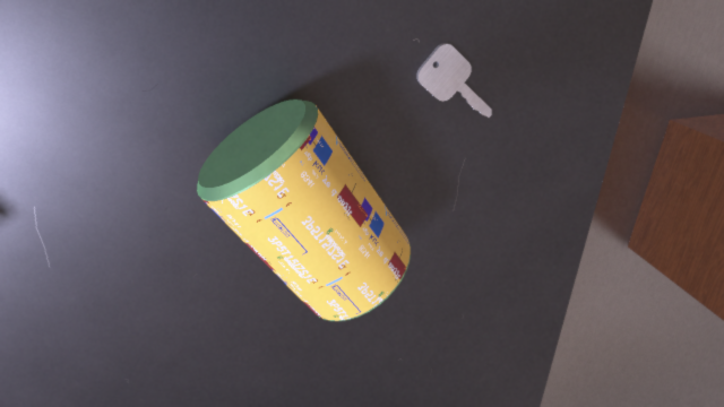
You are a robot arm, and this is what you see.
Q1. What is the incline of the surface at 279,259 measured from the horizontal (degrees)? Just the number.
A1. 37

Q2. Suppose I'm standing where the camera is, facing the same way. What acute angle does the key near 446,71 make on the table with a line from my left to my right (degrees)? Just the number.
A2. 41

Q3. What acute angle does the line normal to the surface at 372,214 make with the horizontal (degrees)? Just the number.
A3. 35

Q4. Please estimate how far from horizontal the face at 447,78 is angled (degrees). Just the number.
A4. 0

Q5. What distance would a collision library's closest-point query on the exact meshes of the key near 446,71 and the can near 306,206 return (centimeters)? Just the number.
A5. 6.3

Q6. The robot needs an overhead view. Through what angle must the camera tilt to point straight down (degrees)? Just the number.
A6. 32

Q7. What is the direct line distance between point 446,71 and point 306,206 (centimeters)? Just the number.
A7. 12.6

